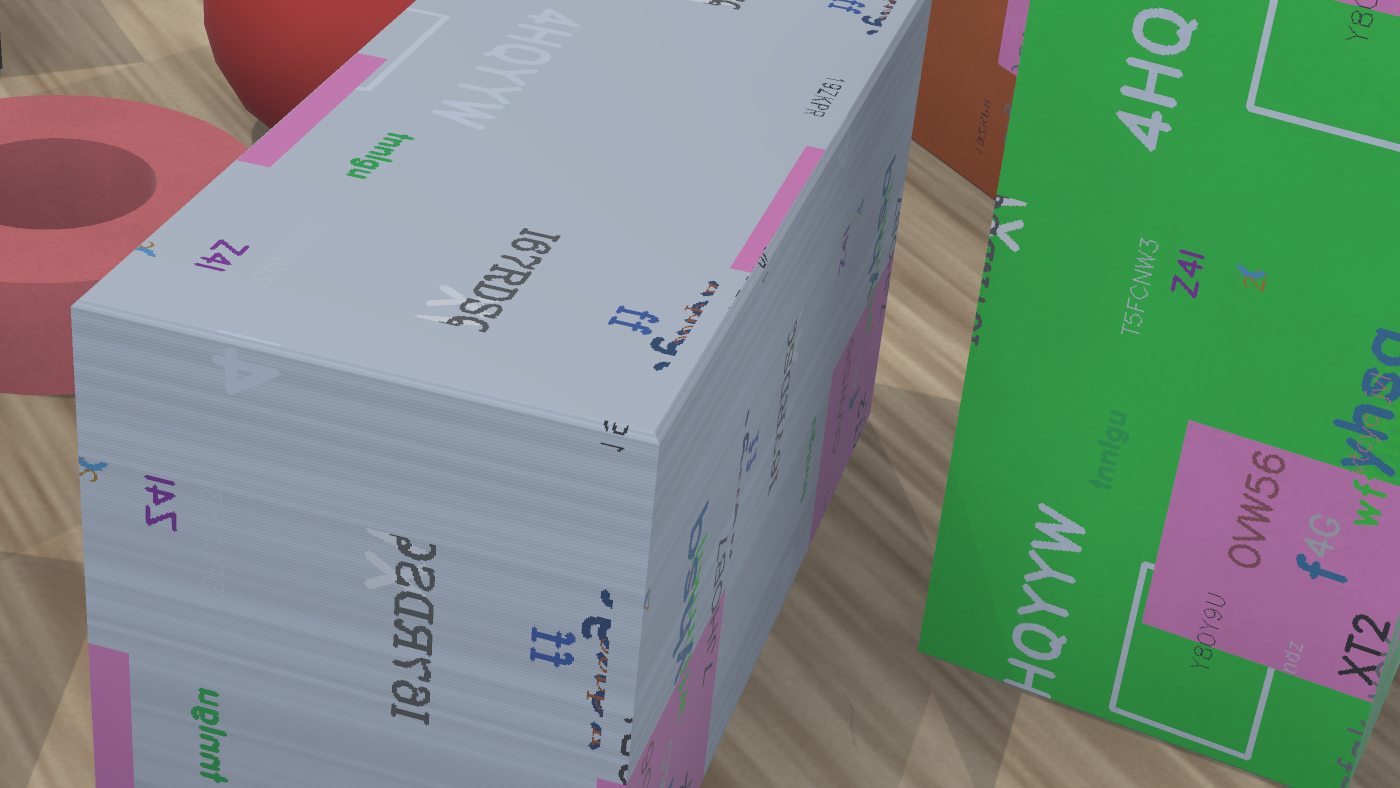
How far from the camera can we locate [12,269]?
1.142 feet

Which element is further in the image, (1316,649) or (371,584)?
(1316,649)

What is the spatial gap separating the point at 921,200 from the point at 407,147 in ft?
0.60

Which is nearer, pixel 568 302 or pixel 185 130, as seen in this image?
pixel 568 302

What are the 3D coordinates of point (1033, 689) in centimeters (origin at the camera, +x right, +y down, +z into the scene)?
(4.4, 3.9, 31.3)

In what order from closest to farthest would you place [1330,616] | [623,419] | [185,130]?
[623,419] < [1330,616] < [185,130]

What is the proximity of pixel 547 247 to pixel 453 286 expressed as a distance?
14 millimetres

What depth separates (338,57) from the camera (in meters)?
0.40

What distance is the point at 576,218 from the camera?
10.27 inches

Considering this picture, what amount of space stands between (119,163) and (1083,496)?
0.17 metres

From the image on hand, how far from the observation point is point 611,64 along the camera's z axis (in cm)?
29.8

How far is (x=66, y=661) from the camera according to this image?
30.2 cm

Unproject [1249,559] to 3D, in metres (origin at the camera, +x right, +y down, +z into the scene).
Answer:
(0.067, 0.020, 0.290)

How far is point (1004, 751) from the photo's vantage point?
304 mm

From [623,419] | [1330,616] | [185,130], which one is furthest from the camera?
[185,130]

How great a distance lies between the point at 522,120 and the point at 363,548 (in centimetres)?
6.4

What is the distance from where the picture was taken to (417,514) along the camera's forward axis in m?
0.24

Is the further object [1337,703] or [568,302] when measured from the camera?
[1337,703]

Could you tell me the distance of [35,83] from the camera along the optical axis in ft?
1.47

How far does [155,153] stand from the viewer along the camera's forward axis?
384 mm

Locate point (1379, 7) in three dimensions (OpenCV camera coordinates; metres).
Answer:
(0.072, -0.041, 0.254)

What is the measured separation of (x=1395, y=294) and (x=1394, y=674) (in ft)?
0.25

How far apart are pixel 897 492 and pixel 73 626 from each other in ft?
0.40
